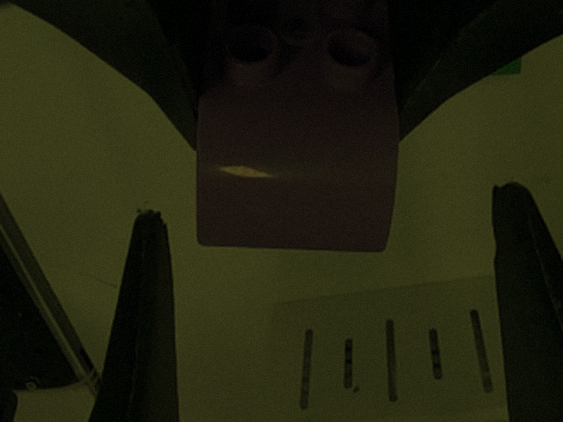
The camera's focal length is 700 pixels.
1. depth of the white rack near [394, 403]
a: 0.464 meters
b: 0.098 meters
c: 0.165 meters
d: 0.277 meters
a
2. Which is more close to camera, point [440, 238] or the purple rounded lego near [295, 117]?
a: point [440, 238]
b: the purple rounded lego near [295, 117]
b
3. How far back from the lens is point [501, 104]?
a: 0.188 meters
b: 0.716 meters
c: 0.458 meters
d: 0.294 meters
c
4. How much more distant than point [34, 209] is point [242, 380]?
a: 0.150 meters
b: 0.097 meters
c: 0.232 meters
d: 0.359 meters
b
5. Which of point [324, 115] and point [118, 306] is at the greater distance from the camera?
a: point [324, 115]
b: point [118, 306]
b
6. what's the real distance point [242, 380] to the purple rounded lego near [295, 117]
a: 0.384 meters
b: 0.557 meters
b
